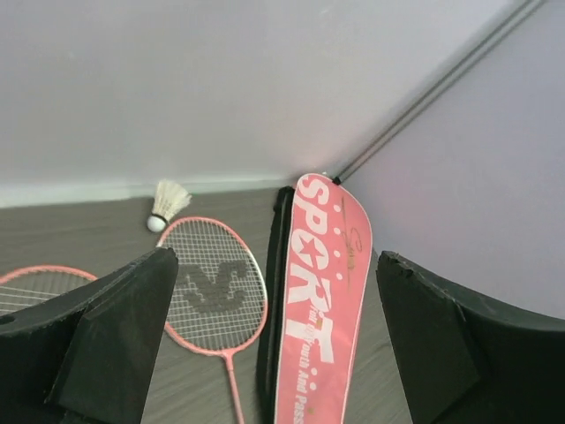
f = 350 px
The tube at (323,291) has a depth from the camera of six hundred eighty-eight millimetres.
Seen from the camera, of the surface at (440,242) and the surface at (100,393) the further one is the surface at (440,242).
The distance between the lens and the surface at (492,166) is seven hundred twenty millimetres.
